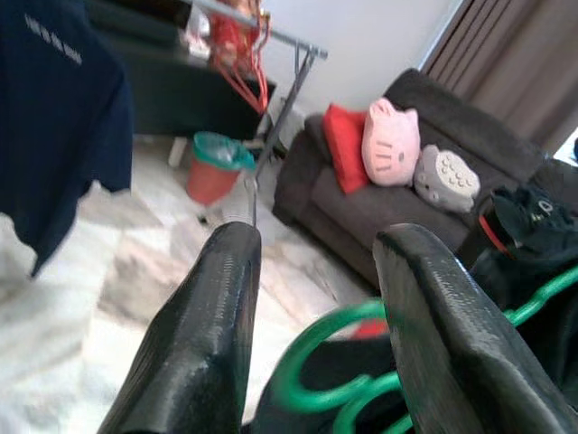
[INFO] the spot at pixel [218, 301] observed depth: 6.3 centimeters.
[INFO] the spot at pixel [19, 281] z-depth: 94.6 centimeters.
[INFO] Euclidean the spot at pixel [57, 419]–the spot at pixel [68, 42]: 75.3 centimeters.
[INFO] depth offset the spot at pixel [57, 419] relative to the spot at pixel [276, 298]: -58.9 centimeters.
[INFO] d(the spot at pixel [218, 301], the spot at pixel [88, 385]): 97.4 centimeters.
